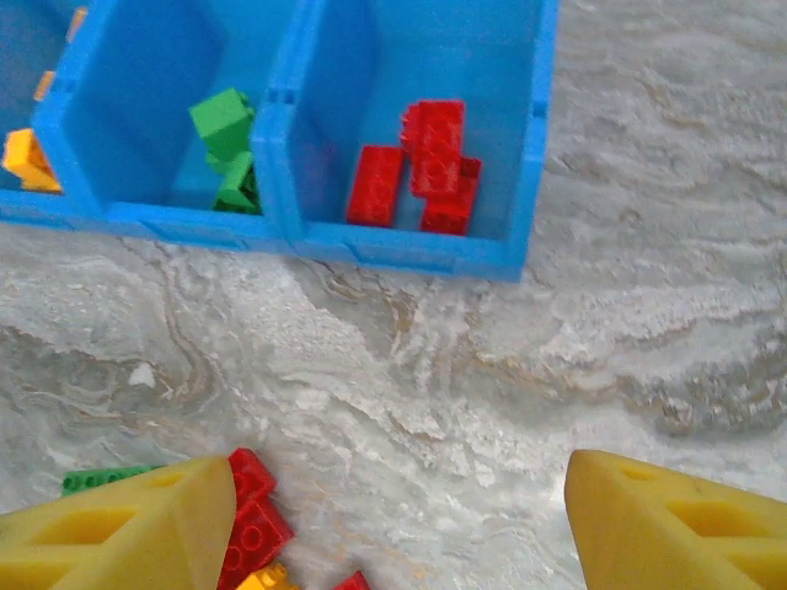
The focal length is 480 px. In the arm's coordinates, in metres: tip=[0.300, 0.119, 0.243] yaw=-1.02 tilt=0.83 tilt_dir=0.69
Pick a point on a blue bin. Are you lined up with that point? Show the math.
Blue bin: pixel (375, 55)
Spot straight below the gripper: (455, 482)
Error right in the picture ≈ -0.045 m
Error up in the picture ≈ 0.341 m
Picture right, in the arm's axes = (cos(yaw), sin(yaw)) = (cos(-1.02), sin(-1.02)) = (0.523, -0.852)
Picture up, in the arm's axes = (-sin(yaw), cos(yaw)) = (0.852, 0.523)
Move = error right × picture right + error up × picture up = -0.045 × (0.523, -0.852) + 0.341 × (0.852, 0.523) = (0.267, 0.217) m
Goal = tip + move = (0.300, 0.119) + (0.267, 0.217) = (0.567, 0.336) m
Distance to move = √(0.267² + 0.217²) = 0.344 m
Lined up (within 0.02 m)? 0.344 ≥ 0.02, so no
